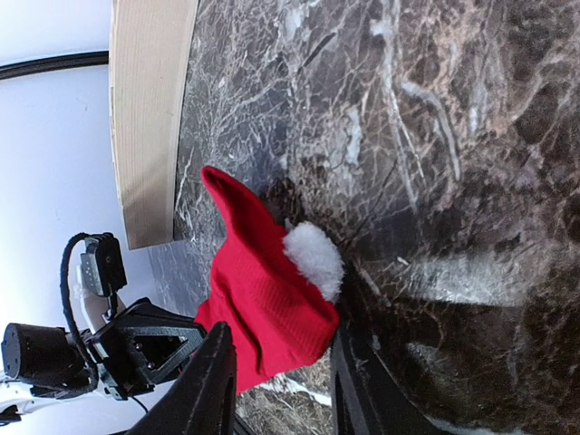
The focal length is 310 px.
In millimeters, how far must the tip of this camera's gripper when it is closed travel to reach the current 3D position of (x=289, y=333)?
16

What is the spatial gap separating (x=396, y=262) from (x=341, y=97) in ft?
0.157

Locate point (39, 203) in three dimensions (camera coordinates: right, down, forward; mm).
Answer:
(-586, -36, 597)

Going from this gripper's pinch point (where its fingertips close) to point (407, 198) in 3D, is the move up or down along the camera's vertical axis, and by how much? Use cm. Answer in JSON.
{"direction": "up", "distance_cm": 3.5}

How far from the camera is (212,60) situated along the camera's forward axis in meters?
0.158

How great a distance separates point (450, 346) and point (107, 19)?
2.771 ft

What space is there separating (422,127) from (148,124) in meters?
0.213

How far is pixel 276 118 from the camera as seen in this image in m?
0.113

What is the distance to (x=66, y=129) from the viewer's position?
0.645 metres

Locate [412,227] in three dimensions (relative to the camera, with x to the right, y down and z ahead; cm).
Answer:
(3.2, 0.2, 7.0)

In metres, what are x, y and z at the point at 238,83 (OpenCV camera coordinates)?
(-0.020, -0.063, 0.135)

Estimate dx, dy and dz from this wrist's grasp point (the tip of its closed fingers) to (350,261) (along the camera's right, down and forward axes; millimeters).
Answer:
(20, -17, 12)

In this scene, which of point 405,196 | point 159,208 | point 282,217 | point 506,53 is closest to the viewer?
point 506,53

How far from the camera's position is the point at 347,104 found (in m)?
0.081

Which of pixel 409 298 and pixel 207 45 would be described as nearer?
pixel 409 298

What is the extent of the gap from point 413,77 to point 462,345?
0.208ft

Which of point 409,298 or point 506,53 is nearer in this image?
point 506,53

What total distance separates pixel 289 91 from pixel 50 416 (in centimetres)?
89.8

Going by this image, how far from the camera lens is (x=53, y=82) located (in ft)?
2.062

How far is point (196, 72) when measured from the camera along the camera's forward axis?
0.610 feet

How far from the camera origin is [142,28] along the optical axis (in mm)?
161

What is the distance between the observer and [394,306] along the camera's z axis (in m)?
0.079

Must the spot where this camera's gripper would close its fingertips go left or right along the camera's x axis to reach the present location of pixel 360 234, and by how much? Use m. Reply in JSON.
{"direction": "right", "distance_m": 0.021}

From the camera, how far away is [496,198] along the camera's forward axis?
0.051m

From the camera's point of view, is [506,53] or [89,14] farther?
[89,14]

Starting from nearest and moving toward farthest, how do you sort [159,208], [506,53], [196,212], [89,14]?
1. [506,53]
2. [196,212]
3. [159,208]
4. [89,14]

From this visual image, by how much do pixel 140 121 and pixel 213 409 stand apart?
0.217 meters
